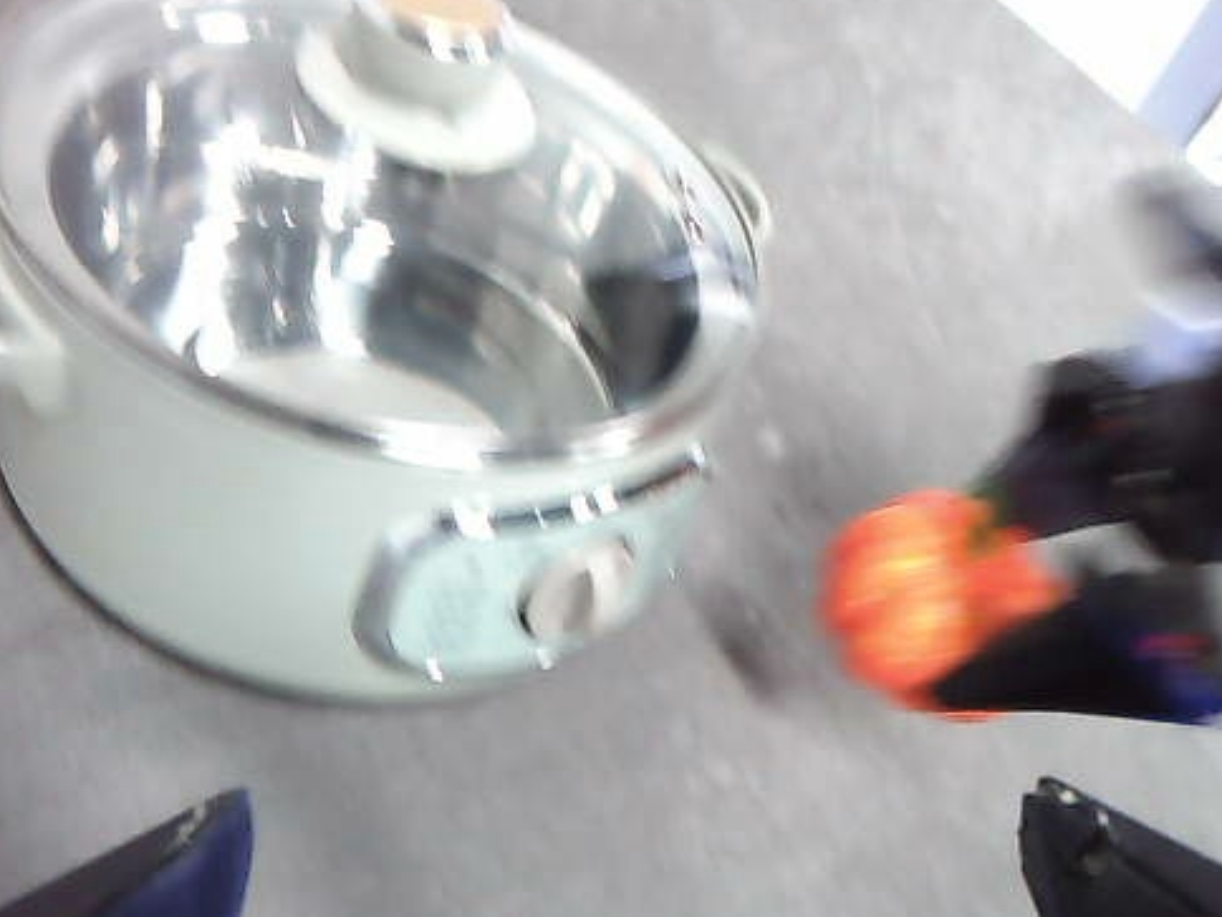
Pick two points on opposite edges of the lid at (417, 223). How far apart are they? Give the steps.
Actual size ≈ 24.7 cm
Edge pixels: (6, 223), (758, 223)
Size in pixels = 758 - 6 = 752 px
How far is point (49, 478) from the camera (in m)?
0.354
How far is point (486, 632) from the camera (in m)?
0.360
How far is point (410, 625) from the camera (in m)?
0.348
